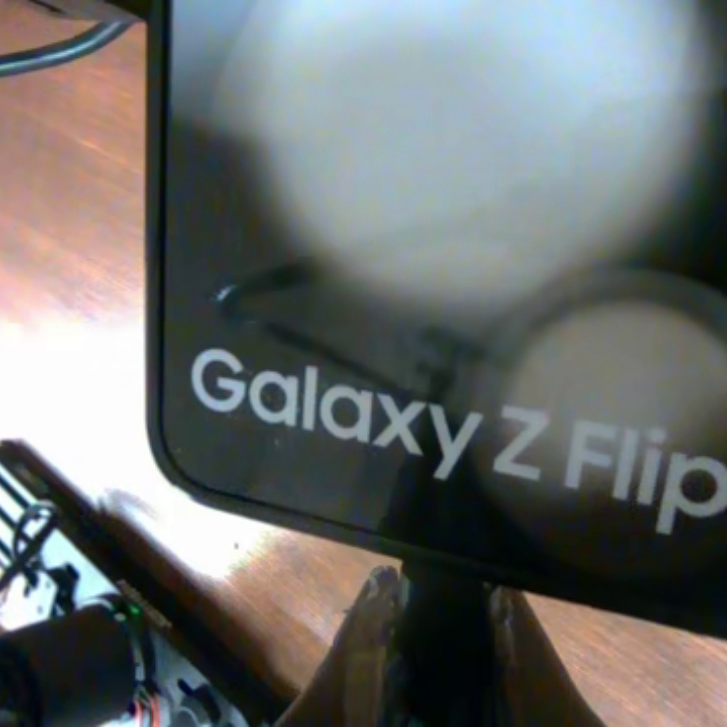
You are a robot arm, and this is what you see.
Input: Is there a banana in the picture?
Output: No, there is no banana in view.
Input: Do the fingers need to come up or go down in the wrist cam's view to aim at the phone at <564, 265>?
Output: up
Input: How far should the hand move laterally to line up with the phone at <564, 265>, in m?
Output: right 0.009 m
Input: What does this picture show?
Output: A glossy dark panel printed with "Galaxy Z Flip" is seen close up above a brown wood-look surface, with some wired equipment at the lower left.
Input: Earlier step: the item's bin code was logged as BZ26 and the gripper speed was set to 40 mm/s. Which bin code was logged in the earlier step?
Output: BZ26
